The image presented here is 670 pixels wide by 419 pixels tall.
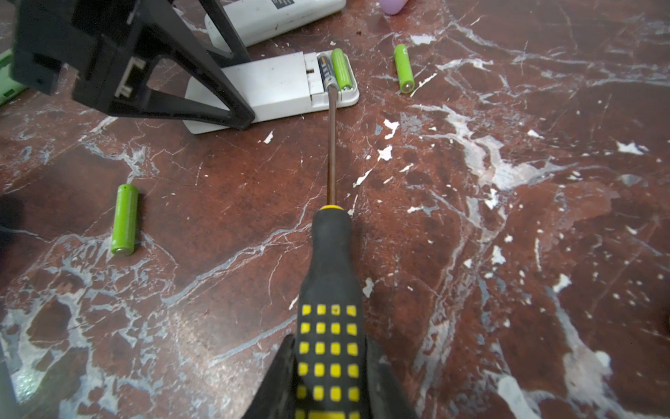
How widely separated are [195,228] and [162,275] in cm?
2.9

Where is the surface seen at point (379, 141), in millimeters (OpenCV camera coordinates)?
(36, -44, 160)

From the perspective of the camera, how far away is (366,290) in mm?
119

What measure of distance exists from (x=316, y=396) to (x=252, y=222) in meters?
0.098

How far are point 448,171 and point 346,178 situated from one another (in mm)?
63

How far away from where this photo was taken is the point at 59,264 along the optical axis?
5.60 inches

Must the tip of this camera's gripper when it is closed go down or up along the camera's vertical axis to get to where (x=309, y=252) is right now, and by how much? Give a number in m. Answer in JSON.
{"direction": "up", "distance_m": 0.029}

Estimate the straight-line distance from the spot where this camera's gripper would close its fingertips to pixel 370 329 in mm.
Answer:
28

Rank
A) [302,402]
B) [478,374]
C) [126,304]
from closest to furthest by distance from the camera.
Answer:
[302,402] < [478,374] < [126,304]

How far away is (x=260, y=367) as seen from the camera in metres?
0.109

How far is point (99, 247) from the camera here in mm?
145

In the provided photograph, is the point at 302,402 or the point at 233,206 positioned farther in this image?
the point at 233,206

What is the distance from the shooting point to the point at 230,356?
4.41 inches

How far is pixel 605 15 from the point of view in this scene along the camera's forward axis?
197 mm

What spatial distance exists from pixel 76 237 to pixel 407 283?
202 millimetres

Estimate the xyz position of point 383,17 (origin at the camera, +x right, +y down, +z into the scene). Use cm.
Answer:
(5.5, -17.4, 22.6)

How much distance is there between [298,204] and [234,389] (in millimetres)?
91

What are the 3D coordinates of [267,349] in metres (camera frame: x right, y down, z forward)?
(-0.028, 0.061, 0.112)

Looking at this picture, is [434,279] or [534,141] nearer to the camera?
[434,279]

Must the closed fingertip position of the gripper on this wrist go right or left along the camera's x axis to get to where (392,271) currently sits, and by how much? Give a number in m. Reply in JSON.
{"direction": "right", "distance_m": 0.035}

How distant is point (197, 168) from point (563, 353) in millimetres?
219

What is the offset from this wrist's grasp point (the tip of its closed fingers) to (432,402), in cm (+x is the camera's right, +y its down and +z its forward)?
(4.5, 2.4, 0.3)

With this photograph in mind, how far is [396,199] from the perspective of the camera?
141 mm

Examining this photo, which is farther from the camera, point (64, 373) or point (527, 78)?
point (527, 78)

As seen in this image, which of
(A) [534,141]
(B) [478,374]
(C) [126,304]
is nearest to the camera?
(B) [478,374]

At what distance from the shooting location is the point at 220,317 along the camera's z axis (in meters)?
0.120

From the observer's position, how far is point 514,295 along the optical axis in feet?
0.369
